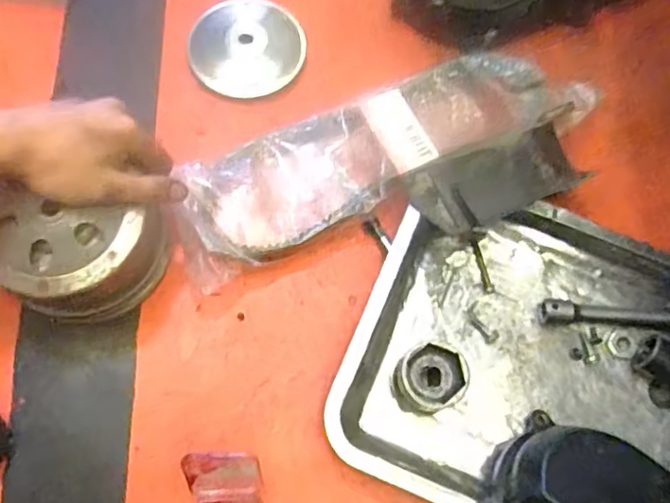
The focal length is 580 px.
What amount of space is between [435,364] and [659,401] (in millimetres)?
200

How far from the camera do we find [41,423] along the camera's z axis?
1.507ft

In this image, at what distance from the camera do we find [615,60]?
24.04 inches

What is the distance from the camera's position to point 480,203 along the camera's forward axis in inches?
20.04

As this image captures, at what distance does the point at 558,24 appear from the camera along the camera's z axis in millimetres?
597

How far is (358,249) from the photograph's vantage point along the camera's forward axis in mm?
517

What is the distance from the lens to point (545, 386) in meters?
0.493

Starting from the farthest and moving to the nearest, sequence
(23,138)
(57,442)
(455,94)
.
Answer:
(455,94)
(57,442)
(23,138)

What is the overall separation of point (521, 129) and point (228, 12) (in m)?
0.308

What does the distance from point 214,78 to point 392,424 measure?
362 millimetres

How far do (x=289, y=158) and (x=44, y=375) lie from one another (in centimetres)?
27.0

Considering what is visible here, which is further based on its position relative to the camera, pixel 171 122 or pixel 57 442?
pixel 171 122

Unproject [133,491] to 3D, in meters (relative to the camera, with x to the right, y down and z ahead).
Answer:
(-0.155, 0.184, 0.448)

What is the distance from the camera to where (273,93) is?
0.572 metres

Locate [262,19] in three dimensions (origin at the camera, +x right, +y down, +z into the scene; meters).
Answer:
(-0.071, -0.229, 0.575)

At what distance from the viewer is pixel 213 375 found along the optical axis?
482 mm

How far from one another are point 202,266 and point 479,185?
0.244 metres

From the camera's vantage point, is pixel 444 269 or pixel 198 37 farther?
pixel 198 37

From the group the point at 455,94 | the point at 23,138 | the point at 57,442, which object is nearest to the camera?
the point at 23,138

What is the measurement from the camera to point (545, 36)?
59.4cm

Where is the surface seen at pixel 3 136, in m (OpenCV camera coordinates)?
(-0.215, -0.075, 0.378)

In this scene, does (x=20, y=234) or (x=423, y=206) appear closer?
(x=20, y=234)

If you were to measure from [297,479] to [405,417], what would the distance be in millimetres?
98
